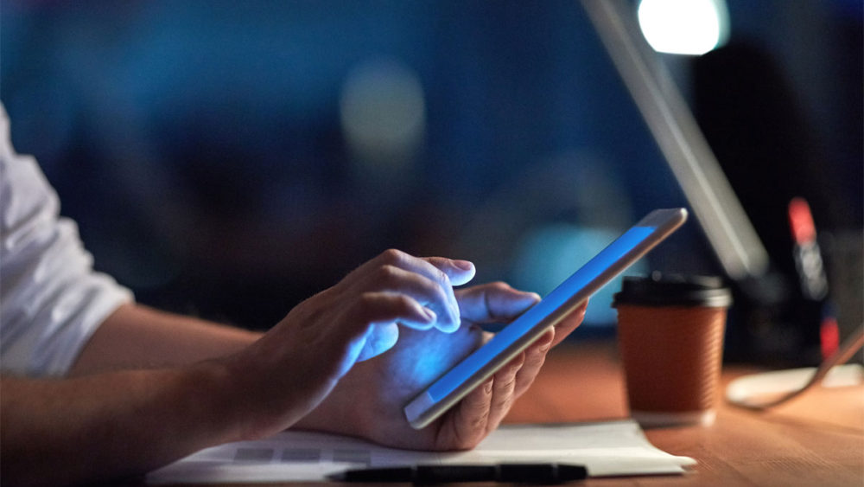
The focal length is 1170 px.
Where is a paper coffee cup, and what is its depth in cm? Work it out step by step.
Location: (671, 347)
Edge pixels: (671, 276), (671, 425)
Span in the image = 425 − 276 = 149 px
Physical span ≈ 11.1 cm
Depth = focal length × physical span ÷ span in the image = 1170 × 11.1 ÷ 149 = 87.2 cm
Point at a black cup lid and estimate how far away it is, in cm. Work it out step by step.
Location: (673, 291)
Edge pixels: (616, 292), (731, 291)
Span in the image = √((731 − 616)² + (292 − 291)²) = 115 px
Physical span ≈ 8.6 cm
Depth = focal length × physical span ÷ span in the image = 1170 × 8.6 ÷ 115 = 87.5 cm
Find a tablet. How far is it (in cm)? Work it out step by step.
Location: (542, 317)
Edge pixels: (409, 421), (682, 208)
Span in the image = √((682 − 409)² + (421 − 208)²) = 346 px
Physical span ≈ 20.0 cm
Depth = focal length × physical span ÷ span in the image = 1170 × 20.0 ÷ 346 = 67.6 cm
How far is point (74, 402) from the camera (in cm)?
65.0
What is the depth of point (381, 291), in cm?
67.5
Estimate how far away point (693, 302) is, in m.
0.861
